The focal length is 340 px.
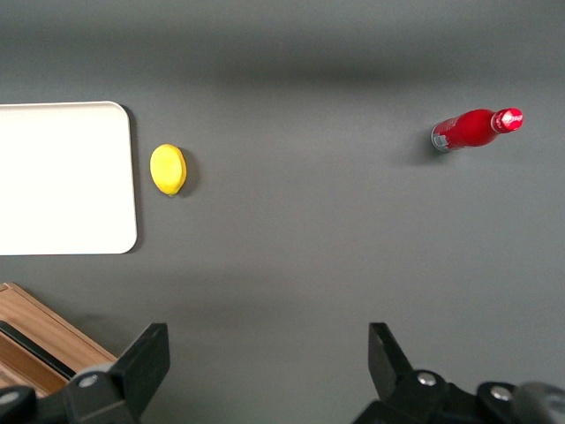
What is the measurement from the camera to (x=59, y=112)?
1.957ft

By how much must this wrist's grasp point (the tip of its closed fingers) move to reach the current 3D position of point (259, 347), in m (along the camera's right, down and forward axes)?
(-0.041, 0.202, 0.486)

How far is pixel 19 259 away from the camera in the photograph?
24.82 inches

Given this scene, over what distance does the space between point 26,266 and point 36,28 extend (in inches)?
16.75

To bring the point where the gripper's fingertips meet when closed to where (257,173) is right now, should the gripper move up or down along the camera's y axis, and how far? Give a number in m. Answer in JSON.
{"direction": "up", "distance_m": 0.122}

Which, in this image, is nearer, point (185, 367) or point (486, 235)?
point (486, 235)

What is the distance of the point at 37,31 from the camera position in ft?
1.914

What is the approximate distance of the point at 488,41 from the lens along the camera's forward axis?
1.879 ft

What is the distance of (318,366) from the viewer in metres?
0.642

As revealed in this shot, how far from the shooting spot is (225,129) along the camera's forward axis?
0.598m

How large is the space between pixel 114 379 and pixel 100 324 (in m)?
0.636

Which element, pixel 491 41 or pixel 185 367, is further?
pixel 185 367

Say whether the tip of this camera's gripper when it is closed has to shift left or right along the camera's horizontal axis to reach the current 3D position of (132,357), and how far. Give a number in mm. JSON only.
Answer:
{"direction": "left", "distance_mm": 42}

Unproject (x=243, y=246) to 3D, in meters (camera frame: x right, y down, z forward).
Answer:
(-0.079, 0.063, 0.621)

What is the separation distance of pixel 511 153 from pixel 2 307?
0.925 metres

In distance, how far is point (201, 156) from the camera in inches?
23.79

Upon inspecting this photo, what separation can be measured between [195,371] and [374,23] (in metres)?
0.710

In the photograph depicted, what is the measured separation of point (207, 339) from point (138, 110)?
1.435ft

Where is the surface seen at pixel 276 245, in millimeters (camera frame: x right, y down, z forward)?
(-18, 59, 619)

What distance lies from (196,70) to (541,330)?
786 mm

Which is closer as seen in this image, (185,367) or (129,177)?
(129,177)

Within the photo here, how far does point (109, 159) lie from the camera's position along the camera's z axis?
60.4cm

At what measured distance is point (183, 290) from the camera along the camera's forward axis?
632 millimetres

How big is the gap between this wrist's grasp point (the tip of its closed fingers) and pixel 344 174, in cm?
47.7

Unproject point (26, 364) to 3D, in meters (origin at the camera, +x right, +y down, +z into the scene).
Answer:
(-0.402, 0.235, 0.520)
